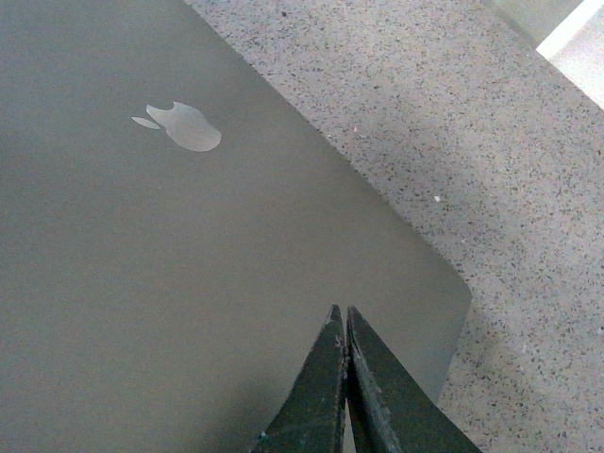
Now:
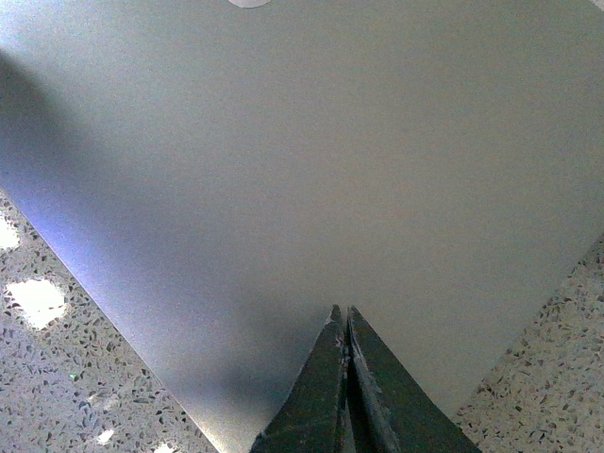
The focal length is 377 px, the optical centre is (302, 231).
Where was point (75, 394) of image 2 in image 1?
out of view
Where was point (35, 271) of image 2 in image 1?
out of view
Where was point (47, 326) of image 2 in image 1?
out of view
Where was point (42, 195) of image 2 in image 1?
out of view
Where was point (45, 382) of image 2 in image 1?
out of view
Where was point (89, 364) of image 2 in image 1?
out of view
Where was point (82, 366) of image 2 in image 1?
out of view
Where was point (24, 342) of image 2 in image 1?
out of view
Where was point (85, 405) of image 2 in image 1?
out of view
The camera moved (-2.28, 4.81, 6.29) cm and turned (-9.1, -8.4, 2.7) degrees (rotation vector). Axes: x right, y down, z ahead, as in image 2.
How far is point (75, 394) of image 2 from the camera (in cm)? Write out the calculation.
Match in image 1: out of view, so can't triangulate
Depth by eye ~ 14.0 cm
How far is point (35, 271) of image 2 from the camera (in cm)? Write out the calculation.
Match in image 1: out of view, so can't triangulate
Depth by eye ~ 14.6 cm
